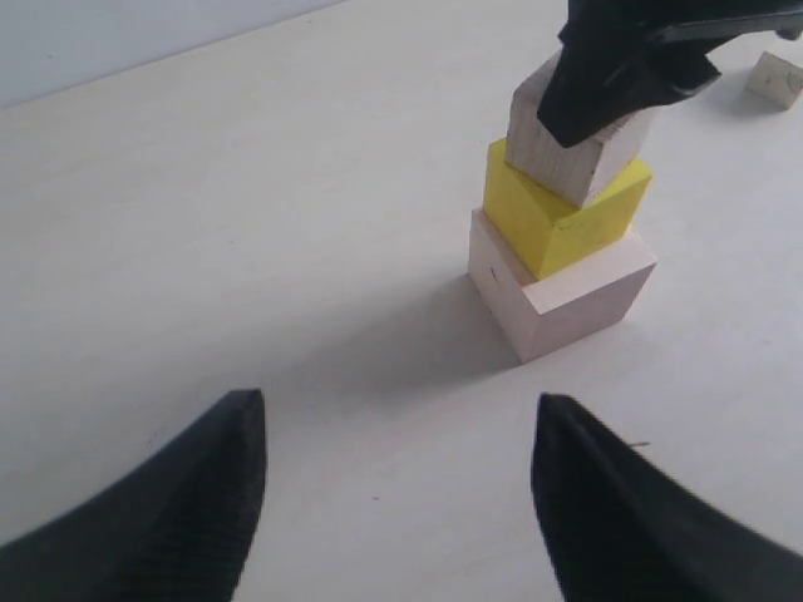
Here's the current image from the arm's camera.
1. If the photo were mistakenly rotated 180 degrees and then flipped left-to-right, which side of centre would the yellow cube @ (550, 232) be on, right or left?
right
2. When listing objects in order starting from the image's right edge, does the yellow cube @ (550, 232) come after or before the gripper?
before
